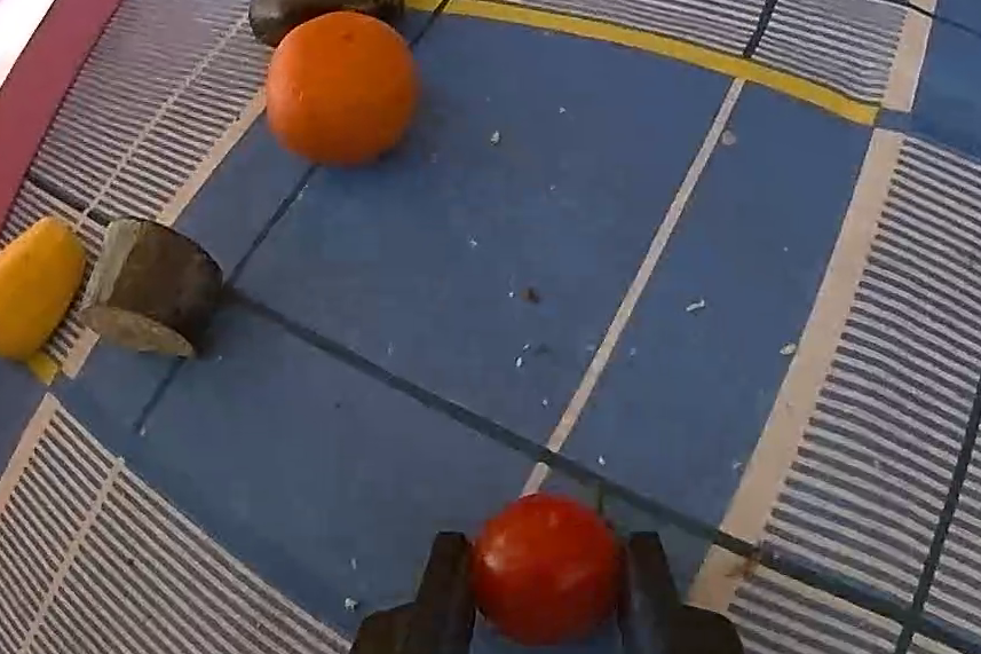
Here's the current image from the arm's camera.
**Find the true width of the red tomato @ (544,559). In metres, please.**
I'd estimate 0.024 m.

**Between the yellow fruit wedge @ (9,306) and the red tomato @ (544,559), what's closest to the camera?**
It looks like the red tomato is nearer.

